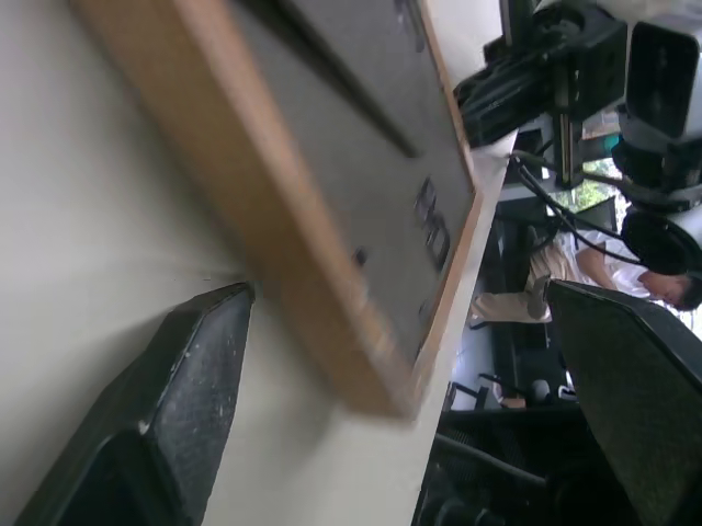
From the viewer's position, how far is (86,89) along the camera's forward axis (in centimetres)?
7.6

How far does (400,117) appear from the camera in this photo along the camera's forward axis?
13.8 cm

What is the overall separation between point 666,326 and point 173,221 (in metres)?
0.091

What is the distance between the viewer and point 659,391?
6.3cm

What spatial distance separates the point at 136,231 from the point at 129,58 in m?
0.031

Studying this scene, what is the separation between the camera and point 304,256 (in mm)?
85

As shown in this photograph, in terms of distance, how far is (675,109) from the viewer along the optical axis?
0.629 feet

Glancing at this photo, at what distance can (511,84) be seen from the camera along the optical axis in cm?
19.7

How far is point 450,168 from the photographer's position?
0.622 feet

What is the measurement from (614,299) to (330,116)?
2.71 inches

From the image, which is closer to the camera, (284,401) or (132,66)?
(132,66)

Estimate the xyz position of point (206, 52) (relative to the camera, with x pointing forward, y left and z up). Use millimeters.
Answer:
(69, 23, 34)

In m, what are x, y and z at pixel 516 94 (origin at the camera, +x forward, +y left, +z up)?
(0.198, -0.076, 0.078)

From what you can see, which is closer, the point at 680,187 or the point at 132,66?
the point at 132,66

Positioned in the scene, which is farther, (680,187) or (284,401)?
(680,187)

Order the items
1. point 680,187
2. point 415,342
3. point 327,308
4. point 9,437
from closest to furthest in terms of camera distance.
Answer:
point 9,437 → point 327,308 → point 415,342 → point 680,187

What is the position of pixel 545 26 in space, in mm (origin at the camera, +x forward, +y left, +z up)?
(203, -93, 114)

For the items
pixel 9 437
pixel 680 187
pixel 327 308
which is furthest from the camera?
pixel 680 187

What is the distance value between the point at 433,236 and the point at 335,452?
0.266 feet

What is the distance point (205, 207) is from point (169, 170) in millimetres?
11

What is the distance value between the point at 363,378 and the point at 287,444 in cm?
2.5

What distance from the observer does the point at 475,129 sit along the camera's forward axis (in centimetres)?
21.0

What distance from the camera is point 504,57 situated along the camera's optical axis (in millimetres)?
206
